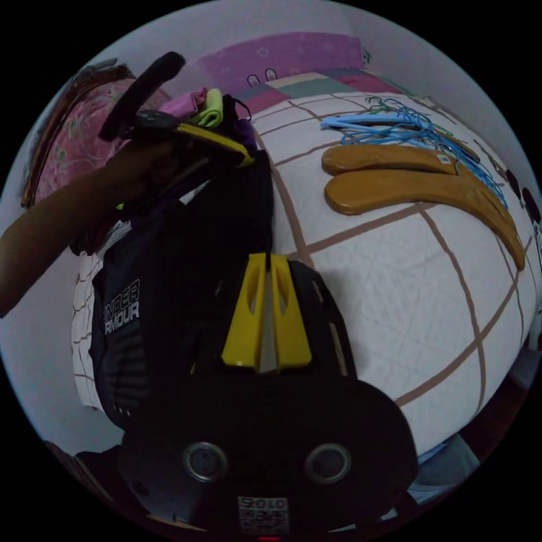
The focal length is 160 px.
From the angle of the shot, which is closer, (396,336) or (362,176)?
(396,336)

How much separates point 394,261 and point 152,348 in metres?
0.531

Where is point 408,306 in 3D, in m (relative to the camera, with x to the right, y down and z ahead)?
(0.207, 0.043, 0.179)

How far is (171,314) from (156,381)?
185 mm

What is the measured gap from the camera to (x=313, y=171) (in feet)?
1.011

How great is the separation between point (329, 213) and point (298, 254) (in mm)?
100

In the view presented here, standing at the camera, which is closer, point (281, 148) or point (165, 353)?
point (165, 353)

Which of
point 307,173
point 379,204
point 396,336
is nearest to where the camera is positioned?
point 396,336

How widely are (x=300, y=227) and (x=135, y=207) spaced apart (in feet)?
1.878

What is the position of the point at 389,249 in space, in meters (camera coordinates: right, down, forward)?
(0.197, -0.046, 0.213)

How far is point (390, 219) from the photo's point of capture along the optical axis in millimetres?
224

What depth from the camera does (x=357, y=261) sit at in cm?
22.7

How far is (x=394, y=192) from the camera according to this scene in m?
0.213

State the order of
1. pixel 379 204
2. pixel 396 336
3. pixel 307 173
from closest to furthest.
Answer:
pixel 396 336, pixel 379 204, pixel 307 173

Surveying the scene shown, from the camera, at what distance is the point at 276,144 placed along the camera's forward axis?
39.4 centimetres

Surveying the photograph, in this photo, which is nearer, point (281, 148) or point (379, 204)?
point (379, 204)

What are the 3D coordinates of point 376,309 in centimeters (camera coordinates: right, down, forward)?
(15.6, 4.6, 19.6)

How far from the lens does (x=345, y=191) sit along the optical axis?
24.5 centimetres

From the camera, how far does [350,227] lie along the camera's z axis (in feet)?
0.808

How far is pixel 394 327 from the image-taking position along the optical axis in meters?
0.179

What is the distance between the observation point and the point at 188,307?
0.920ft

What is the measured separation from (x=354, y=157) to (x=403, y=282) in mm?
271

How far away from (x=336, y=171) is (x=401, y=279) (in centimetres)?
24.6
